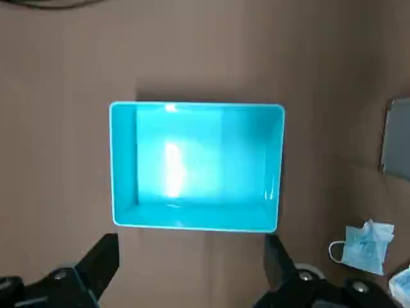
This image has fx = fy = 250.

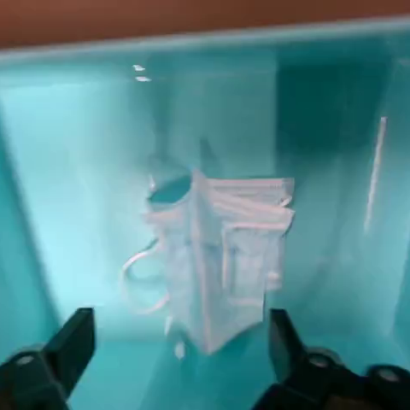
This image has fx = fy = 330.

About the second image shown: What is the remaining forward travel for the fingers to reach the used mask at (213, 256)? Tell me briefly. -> Something like 79 mm.
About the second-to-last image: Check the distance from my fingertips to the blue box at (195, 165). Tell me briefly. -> Estimated at 414 mm.
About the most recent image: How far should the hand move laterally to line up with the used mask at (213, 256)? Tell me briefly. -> 15 mm right, approximately.
